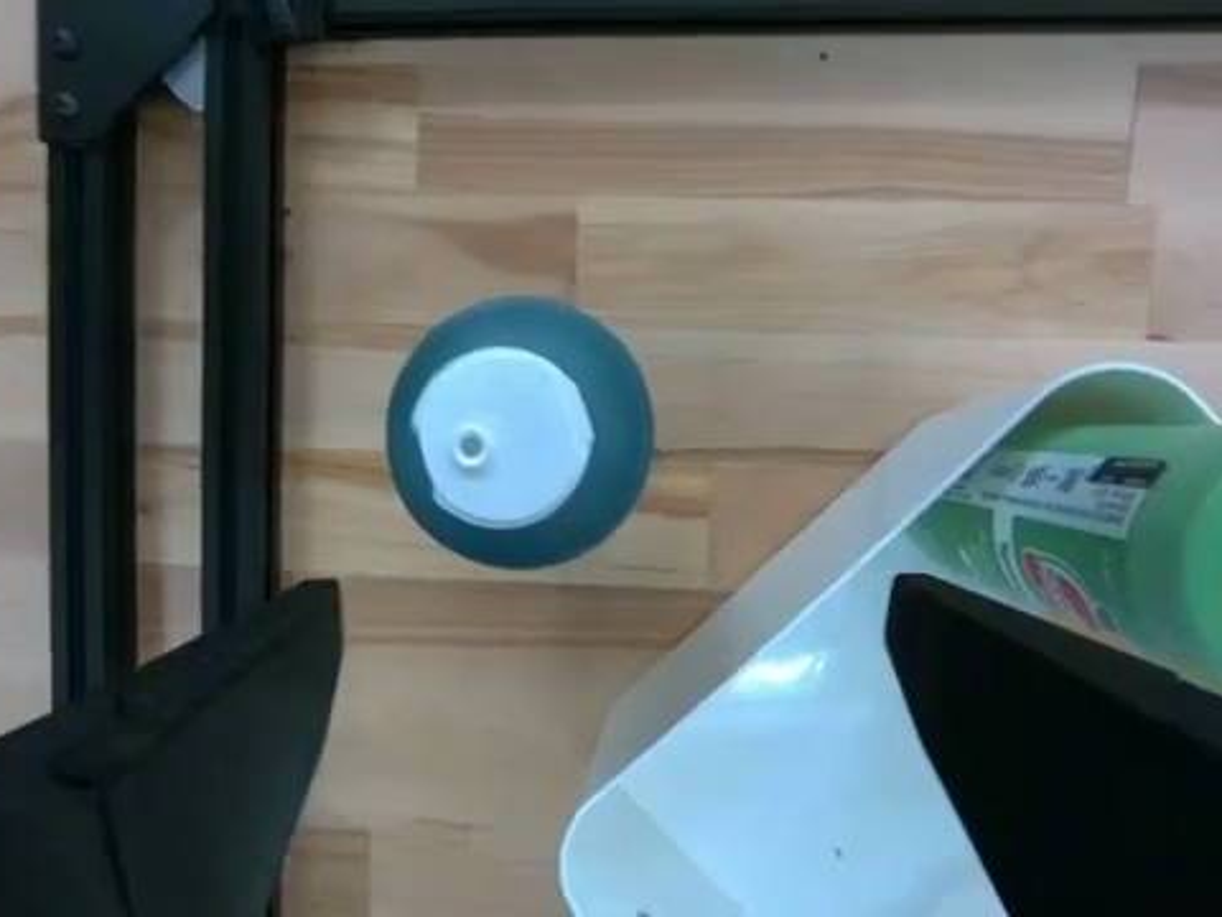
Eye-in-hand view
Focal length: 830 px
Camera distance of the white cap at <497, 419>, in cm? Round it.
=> The white cap at <497, 419> sits about 13 centimeters away.
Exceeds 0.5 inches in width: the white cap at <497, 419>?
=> yes
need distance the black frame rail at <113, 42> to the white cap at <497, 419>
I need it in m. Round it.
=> That's roughly 0.23 meters.
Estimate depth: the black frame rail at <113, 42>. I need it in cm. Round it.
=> 26 centimeters, roughly.
